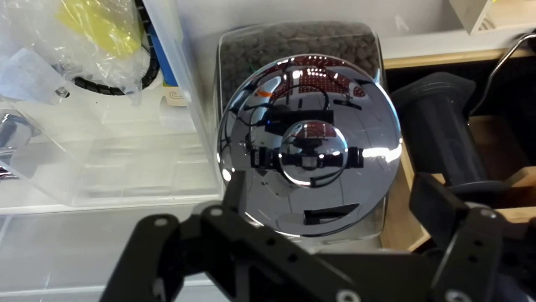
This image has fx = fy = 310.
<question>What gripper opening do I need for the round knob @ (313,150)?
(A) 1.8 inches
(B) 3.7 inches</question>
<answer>(A) 1.8 inches</answer>
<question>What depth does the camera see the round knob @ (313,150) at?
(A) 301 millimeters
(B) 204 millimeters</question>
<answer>(B) 204 millimeters</answer>
